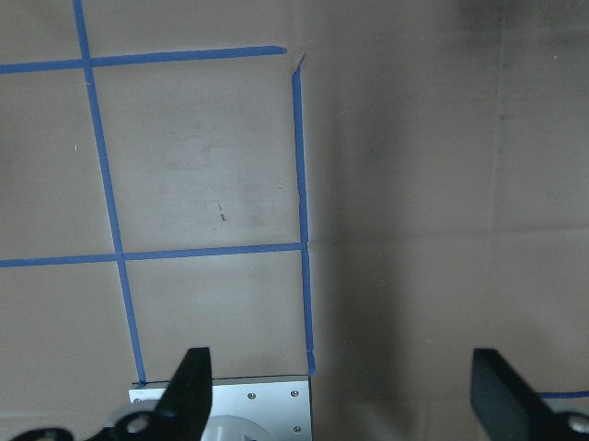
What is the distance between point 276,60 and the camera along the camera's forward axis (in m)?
0.494

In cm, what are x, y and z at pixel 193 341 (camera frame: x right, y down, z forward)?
(-14.9, 16.7, 58.9)

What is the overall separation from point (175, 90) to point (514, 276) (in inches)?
19.33

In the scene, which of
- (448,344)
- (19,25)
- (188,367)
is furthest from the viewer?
(448,344)

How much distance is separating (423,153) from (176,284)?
358 millimetres

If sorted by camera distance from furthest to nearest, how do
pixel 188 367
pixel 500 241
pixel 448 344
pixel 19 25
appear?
pixel 448 344 → pixel 500 241 → pixel 19 25 → pixel 188 367

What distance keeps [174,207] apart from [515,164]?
0.427 m

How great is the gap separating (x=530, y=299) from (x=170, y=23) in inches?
22.45

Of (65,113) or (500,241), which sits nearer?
(65,113)

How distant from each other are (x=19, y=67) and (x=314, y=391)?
1.820 ft

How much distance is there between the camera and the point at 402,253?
0.559 meters

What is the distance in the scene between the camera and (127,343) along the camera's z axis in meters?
0.588

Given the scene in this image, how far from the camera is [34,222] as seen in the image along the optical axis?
0.540 meters

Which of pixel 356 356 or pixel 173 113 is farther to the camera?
pixel 356 356

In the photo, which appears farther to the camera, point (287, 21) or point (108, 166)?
point (108, 166)

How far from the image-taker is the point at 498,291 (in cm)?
57.6

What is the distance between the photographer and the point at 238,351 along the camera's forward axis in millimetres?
593

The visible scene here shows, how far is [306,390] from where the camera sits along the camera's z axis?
1.953 ft

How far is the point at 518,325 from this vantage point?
590 millimetres

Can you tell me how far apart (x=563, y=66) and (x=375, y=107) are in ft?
0.737

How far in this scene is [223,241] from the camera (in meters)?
0.551

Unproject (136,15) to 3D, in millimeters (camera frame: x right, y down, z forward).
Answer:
(-185, -229, 478)

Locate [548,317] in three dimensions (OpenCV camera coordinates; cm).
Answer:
(33.8, 13.4, 58.7)
